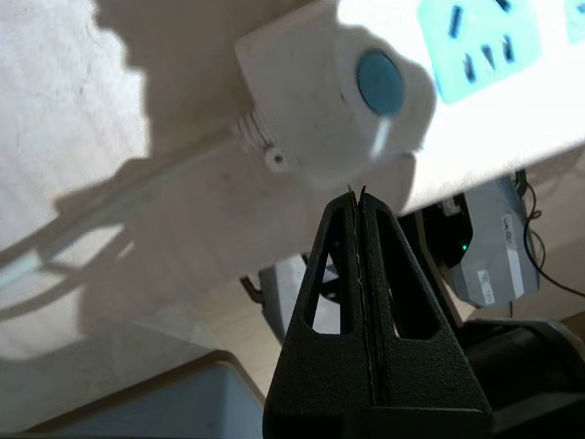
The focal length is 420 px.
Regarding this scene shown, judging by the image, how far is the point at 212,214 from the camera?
17.0 cm

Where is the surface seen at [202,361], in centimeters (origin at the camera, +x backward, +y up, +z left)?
(-115.2, -39.4, 24.8)

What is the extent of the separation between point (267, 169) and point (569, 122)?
13.0cm

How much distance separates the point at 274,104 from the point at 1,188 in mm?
107

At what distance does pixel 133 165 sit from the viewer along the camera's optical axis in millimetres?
159

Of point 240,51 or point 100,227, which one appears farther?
point 100,227

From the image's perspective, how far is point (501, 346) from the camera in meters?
0.355

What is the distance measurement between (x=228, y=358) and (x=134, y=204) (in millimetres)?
1068

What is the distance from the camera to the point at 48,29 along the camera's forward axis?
13.7 cm

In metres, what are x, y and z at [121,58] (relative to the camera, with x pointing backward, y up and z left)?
(-0.142, 0.054, 0.057)

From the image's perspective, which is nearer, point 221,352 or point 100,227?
point 100,227

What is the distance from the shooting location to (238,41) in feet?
0.441

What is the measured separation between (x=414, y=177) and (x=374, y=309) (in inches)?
3.86

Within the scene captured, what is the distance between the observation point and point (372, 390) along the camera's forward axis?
0.238 feet

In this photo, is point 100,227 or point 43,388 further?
point 43,388

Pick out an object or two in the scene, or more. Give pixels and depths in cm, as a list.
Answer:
- power strip (536, 107): 16.3 cm
- blue oval button (380, 83): 13.1 cm

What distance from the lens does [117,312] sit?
190 millimetres

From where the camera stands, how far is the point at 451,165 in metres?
0.170
